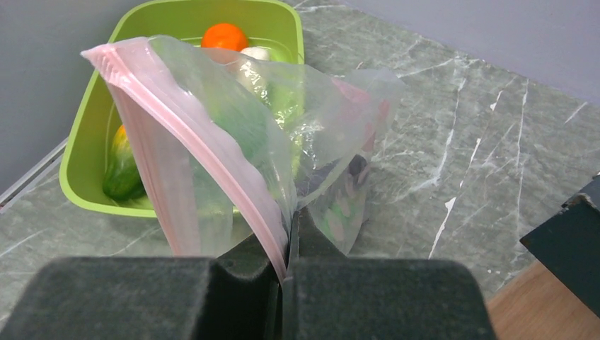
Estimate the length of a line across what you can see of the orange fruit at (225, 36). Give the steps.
Physical size ≈ 6.6 cm
Endpoints: (204, 33), (247, 39)
Size in pixels = √((247 - 204)² + (39 - 33)²) = 43 px
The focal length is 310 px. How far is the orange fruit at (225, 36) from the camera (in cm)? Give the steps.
Depth = focal length · physical size / size in pixels = 310 · 6.6 / 43 = 47.6 cm
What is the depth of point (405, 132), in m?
0.464
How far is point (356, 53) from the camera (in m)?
0.537
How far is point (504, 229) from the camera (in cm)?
39.6
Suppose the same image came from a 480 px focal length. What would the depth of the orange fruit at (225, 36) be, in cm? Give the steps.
Depth = focal length · physical size / size in pixels = 480 · 6.6 / 43 = 73.7 cm
